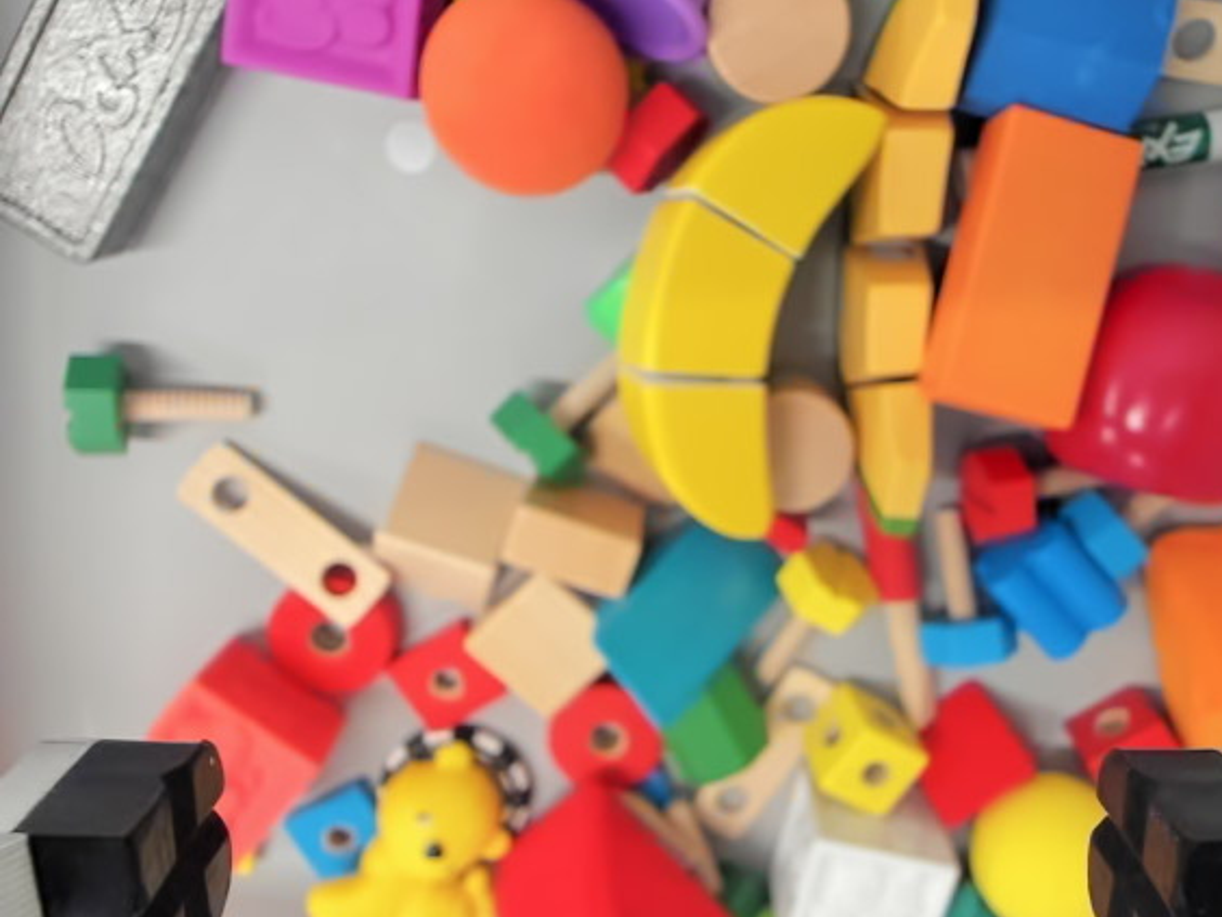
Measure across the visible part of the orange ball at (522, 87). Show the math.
Physical span ≈ 5.8 cm
Endpoints: (421, 87), (627, 87)
Span in pixels = 627 - 421 = 206 px
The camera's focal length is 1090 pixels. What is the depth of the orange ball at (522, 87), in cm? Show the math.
Distance = focal length × physical span / span in pixels = 1090 × 5.8 / 206 = 30.7 cm
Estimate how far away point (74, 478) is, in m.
0.402
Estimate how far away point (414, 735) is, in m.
0.438
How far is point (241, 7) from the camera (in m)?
0.306
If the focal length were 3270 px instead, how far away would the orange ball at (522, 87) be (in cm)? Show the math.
Distance = focal length × physical span / span in pixels = 3270 × 5.8 / 206 = 92.1 cm
